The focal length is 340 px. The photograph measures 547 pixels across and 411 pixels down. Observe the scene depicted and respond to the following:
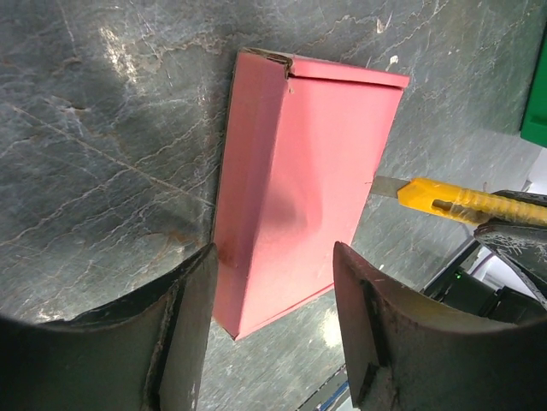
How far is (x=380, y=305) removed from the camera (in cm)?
8.1

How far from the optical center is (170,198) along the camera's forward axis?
0.13 meters

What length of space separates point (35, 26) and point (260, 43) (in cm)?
7.0

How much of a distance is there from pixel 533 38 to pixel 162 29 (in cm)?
35.0

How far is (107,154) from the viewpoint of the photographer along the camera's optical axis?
108mm

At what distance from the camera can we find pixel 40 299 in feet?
0.38

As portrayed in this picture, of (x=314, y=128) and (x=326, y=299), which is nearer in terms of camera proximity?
(x=314, y=128)

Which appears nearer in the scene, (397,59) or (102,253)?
(102,253)

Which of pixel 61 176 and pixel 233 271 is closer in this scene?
pixel 61 176

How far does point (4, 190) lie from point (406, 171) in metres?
0.24

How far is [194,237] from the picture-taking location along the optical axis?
0.493ft

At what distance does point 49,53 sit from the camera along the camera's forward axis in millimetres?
87

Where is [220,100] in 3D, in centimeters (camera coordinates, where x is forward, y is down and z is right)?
(12.6, -4.0, -2.2)

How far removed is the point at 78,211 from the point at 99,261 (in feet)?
0.08

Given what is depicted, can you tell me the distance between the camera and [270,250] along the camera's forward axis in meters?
0.14

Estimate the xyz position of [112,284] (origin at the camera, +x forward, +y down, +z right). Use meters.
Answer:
(0.133, 0.031, -0.067)

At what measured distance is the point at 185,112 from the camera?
0.391 feet
